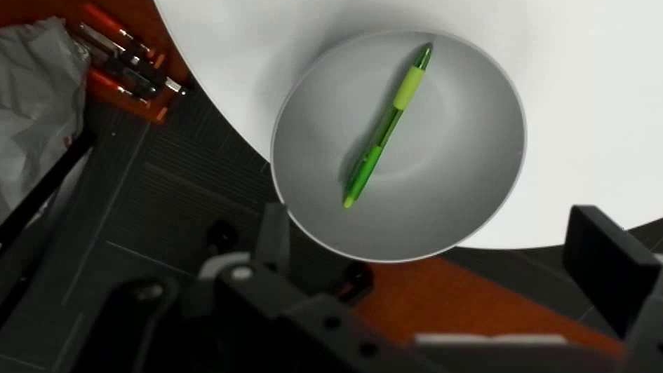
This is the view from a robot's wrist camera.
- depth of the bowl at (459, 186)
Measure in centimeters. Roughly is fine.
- approximately 39 centimeters
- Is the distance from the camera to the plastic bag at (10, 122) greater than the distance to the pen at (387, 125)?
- yes
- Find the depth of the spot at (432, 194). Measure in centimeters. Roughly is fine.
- approximately 40 centimeters
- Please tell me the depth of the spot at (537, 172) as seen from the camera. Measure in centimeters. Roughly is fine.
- approximately 43 centimeters
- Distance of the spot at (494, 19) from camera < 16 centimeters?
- no
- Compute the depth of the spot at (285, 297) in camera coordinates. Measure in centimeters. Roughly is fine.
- approximately 11 centimeters
